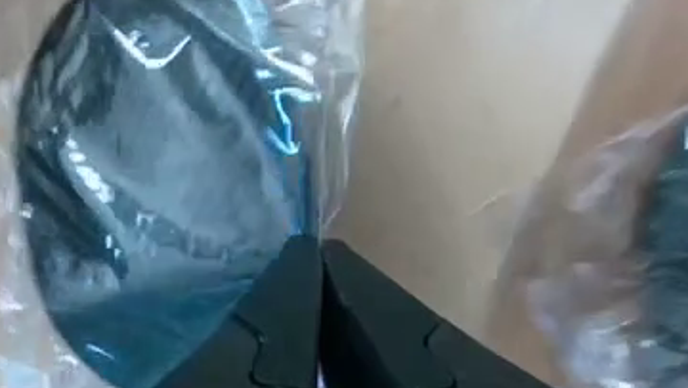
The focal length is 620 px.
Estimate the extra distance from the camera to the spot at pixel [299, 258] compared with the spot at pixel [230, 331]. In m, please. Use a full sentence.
Relative to the spot at pixel [230, 331], the spot at pixel [299, 258] is further back by 0.025 m.

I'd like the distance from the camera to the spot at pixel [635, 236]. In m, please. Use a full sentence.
The depth of the spot at pixel [635, 236] is 0.131 m.

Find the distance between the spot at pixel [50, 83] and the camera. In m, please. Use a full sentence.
The distance between the camera and the spot at pixel [50, 83] comes out to 0.138 m.

